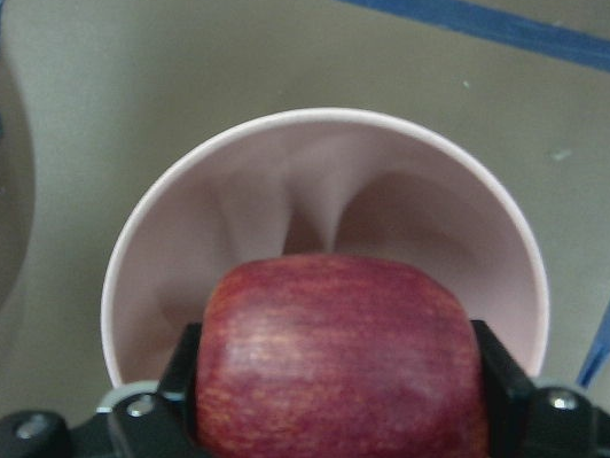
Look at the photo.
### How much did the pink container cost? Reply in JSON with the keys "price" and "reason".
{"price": null, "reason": "The photo doesn't show what the pink container cost."}

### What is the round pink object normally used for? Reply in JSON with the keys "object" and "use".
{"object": "pink bowl-like container", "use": "holding food or other items"}

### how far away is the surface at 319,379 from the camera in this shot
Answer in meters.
0.117 m

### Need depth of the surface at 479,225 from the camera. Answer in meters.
0.155 m

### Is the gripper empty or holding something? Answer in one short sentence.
The gripper is holding something between its fingers.

